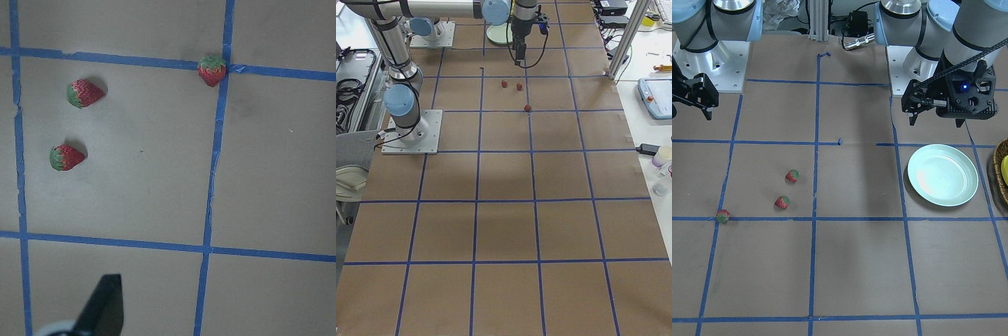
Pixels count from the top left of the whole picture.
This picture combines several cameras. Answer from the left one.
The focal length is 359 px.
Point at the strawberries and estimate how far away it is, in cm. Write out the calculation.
Position in the image: (86, 93)
Opposite edges: (69, 100), (96, 85)
Span in the image = √((96 - 69)² + (100 - 85)²) = 31 px
Physical span ≈ 3.5 cm
Depth = focal length × physical span / span in the image = 359 × 3.5 / 31 = 40.5 cm
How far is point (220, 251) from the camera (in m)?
0.48
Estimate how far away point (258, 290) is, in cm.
49.3
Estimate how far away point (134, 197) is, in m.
0.46
